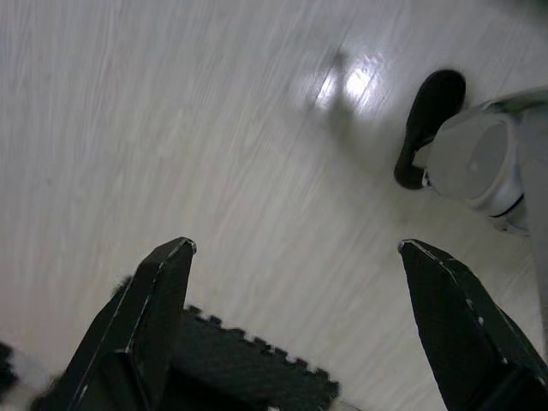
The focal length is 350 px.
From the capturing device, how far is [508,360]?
0.210 feet

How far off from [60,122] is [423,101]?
59.7 cm

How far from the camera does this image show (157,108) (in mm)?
580

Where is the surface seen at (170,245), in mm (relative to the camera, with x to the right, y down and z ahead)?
(-29, 11, 99)

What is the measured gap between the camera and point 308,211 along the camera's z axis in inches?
24.04

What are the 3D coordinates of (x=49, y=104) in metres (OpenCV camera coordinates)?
(-0.389, -0.174, 0.601)

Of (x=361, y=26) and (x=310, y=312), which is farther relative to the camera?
(x=310, y=312)

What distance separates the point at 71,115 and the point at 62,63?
0.270 feet

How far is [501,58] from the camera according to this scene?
1.595 feet

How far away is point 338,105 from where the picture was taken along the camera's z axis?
1.784ft

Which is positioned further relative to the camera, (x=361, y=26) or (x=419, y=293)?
(x=361, y=26)

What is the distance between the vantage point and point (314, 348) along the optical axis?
28.08 inches

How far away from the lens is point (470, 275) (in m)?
0.08

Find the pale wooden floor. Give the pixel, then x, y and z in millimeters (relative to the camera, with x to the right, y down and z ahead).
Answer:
(171, 128), at (-175, -128, 590)

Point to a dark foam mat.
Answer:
(248,377)

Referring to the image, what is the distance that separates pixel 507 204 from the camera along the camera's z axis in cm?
21.6

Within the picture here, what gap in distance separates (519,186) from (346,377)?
639 millimetres

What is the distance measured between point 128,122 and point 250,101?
213 mm

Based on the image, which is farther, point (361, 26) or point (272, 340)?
point (272, 340)
